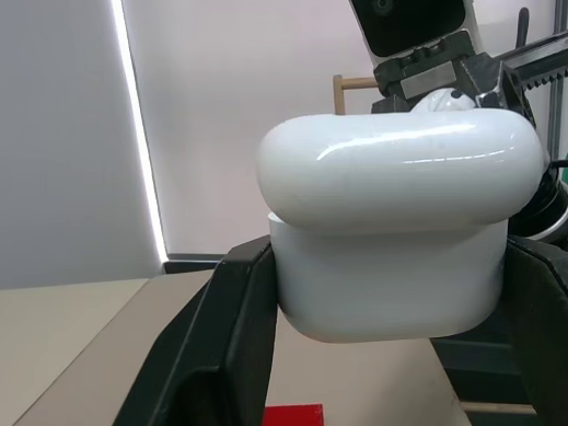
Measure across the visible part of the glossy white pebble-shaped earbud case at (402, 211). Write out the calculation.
Actual size ≈ 4.7 cm
Edges: (399, 113), (407, 338)
Apparent size = sqrt((407 - 399)^2 + (338 - 113)^2) = 225 px
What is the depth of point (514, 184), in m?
0.075
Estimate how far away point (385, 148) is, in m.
0.073
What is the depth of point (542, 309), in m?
0.076
